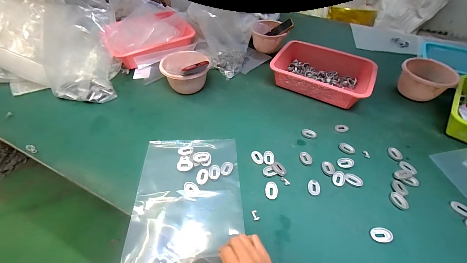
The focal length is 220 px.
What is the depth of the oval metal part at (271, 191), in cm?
47.1
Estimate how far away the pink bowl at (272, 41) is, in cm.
88.3
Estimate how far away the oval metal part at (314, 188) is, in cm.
48.2
